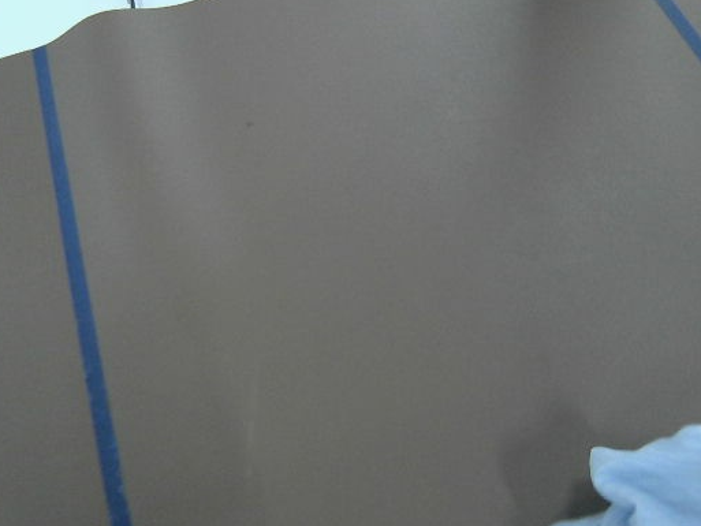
### Could you estimate how far the spot at <368, 23> is from the camera?
42.4 cm

### The spot at <560, 66> or the spot at <599, 254>, farther from camera?
the spot at <560, 66>

### Depth of the spot at <383, 455> from the viewer?
30.7 cm

### Along the viewing direction, how far away is the spot at <618, 223>?
35.3 cm

### How far does the spot at <45, 302> lie from the point of view of this shot?
35.3 cm

### How far away from the viewer does the spot at <417, 399> sit?
31.8 cm

### how far away is the spot at <417, 399> from the spot at <368, 23>
25.1 cm

